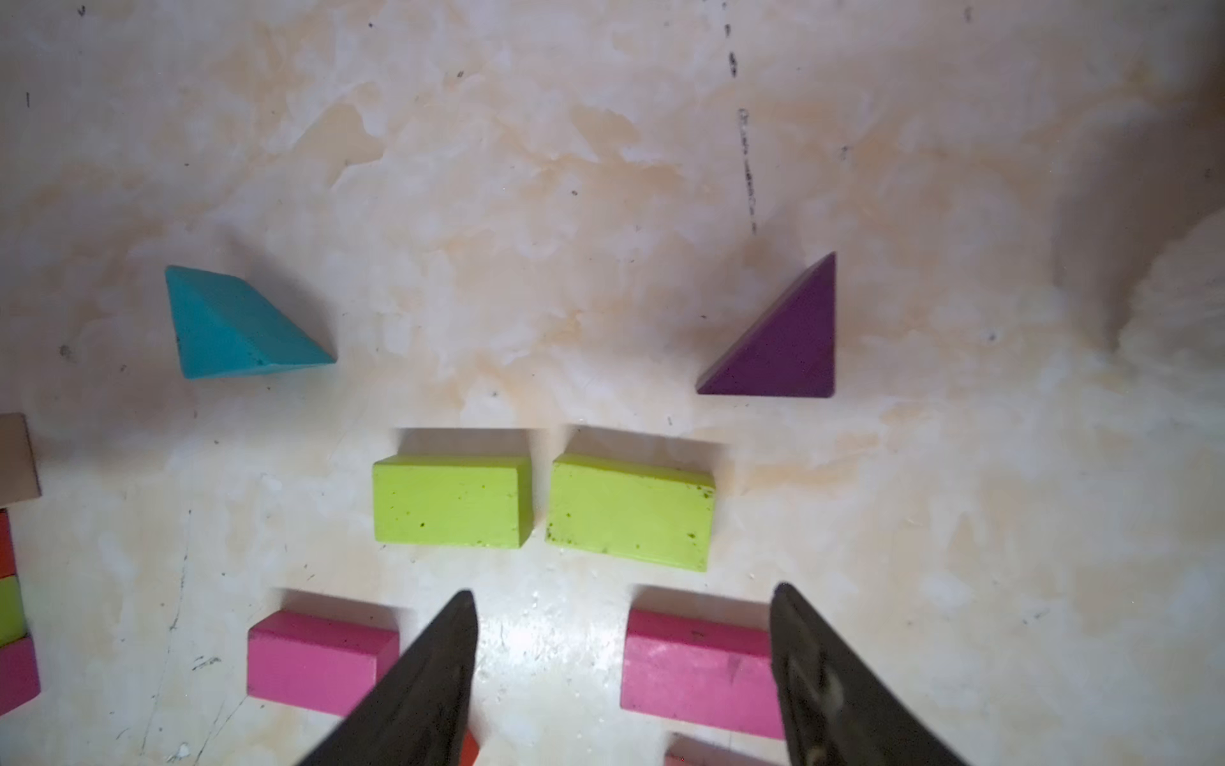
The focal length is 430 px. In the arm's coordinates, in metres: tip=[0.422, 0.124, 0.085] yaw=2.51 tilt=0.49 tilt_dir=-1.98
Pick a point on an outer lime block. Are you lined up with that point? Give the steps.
Outer lime block: at (623, 509)
Spot straight below the gripper: (636, 530)
Gap right in the image ≈ -0.005 m
Gap up in the image ≈ 0.007 m
Image right, in the arm's axes = (cos(yaw), sin(yaw)) = (cos(2.51), sin(2.51)) = (-0.807, 0.590)
Image up, in the arm's axes = (-sin(yaw), cos(yaw)) = (-0.590, -0.807)
Move = gap right * image right + gap up * image up = -0.005 * (-0.807, 0.590) + 0.007 * (-0.590, -0.807) = (0.000, -0.009) m
Goal = tip + move = (0.422, 0.124) + (0.000, -0.009) = (0.422, 0.115) m
Distance to move = sqrt(0.000^2 + (-0.009)^2) = 0.009 m
Lined up (within 0.02 m)? 0.009 < 0.02, so yes
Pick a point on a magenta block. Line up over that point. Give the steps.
Magenta block: at (695, 671)
Spot straight below the gripper: (636, 530)
Gap right in the image ≈ 0.021 m
Gap up in the image ≈ -0.046 m
Image right, in the arm's axes = (cos(yaw), sin(yaw)) = (cos(2.51), sin(2.51)) = (-0.807, 0.590)
Image up, in the arm's axes = (-sin(yaw), cos(yaw)) = (-0.590, -0.807)
Move = gap right * image right + gap up * image up = 0.021 * (-0.807, 0.590) + (-0.046) * (-0.590, -0.807) = (0.010, 0.050) m
Goal = tip + move = (0.422, 0.124) + (0.010, 0.050) = (0.432, 0.174) m
Distance to move = sqrt(0.010^2 + 0.050^2) = 0.051 m
Lined up before moving (within 0.02 m)? 0.051 >= 0.02, so no
